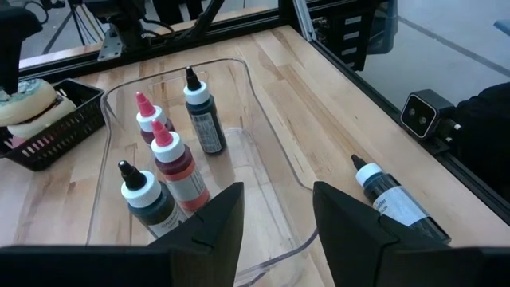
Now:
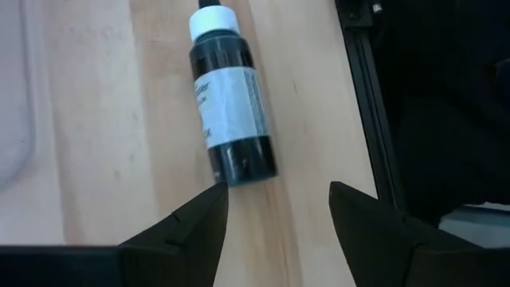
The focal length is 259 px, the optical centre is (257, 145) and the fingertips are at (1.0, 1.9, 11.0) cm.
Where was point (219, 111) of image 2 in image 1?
[398, 210]
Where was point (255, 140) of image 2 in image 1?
[426, 219]
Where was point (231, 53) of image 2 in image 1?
[387, 182]
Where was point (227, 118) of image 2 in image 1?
[405, 212]
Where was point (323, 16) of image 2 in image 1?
[417, 152]
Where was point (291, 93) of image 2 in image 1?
[424, 198]
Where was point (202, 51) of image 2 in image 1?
[372, 186]
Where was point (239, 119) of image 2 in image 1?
[412, 211]
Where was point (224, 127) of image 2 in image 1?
[406, 217]
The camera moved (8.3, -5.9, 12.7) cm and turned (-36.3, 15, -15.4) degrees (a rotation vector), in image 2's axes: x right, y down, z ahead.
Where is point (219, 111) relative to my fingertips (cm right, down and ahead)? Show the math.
Same point in image 1: (398, 210)
Lens distortion: small
Corrected for the turn = (398, 210) rotated by (36.3, -15, 15.4) degrees = (321, 67)
Disparity in x = 321 - 219 = 102 px
Pixels from centre = 321 - 257 = 64 px
Depth = (focal length × move right - pixels from centre × move ahead) / disparity = (259 × 8.3 - 64 × 12.7) / 102 = (2149.7 - 812.8) / 102 = 1336.9 / 102 = 13.1 cm
Right of the camera = (x - centre x) × depth / focal length = (219 - 257) × 13.1 / 259 = -1.9 cm
Down from the camera = (y - centre y) × depth / focal length = (111 - 145) × 13.1 / 259 = -1.7 cm
Offset = (right, down, depth) - fingertips = (-1.9, -1.7, 13.1) - (1.0, 1.9, 11.0) = (-2.9, -3.6, 2.1) cm
Would the fingertips close on that exact spot? no
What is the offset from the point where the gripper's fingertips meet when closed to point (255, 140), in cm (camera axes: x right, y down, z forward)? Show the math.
Same point in image 1: (426, 219)
Lens distortion: small
Corrected for the turn = (426, 219) rotated by (36.3, -15, 15.4) degrees = (338, 81)
Disparity in x = 338 - 255 = 83 px
Pixels from centre = 338 - 257 = 81 px
Depth = (focal length × move right - pixels from centre × move ahead) / disparity = (259 × 8.3 - 81 × 12.7) / 83 = (2149.7 - 1028.7) / 83 = 1121 / 83 = 13.5 cm
Right of the camera = (x - centre x) × depth / focal length = (255 - 257) × 13.5 / 259 = -0.1 cm
Down from the camera = (y - centre y) × depth / focal length = (140 - 145) × 13.5 / 259 = -0.3 cm
Offset = (right, down, depth) - fingertips = (-0.1, -0.3, 13.5) - (1.0, 1.9, 11.0) = (-1.1, -2.2, 2.5) cm
Would the fingertips close on that exact spot? no
